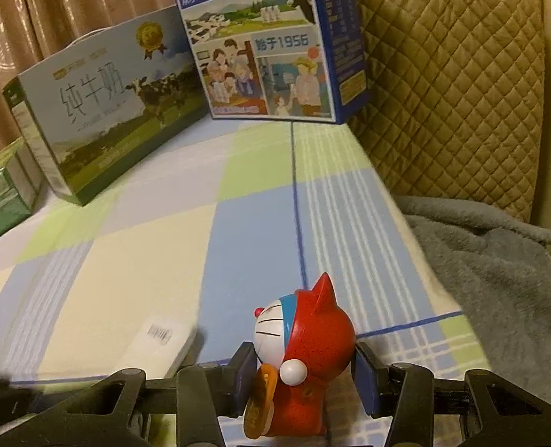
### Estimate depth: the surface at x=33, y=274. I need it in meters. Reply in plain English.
The surface at x=33, y=274 lies at roughly 0.330 meters from the camera.

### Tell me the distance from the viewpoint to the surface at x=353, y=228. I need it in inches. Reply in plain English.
The distance from the camera to the surface at x=353, y=228 is 10.2 inches.

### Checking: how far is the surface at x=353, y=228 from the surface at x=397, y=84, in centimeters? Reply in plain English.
The Euclidean distance from the surface at x=353, y=228 to the surface at x=397, y=84 measures 32.0 centimeters.

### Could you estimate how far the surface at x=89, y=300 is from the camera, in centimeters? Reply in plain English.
Measured from the camera, the surface at x=89, y=300 is 26.9 centimeters away.

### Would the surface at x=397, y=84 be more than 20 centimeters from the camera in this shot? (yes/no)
Yes.

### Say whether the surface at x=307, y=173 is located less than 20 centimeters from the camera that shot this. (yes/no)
No.

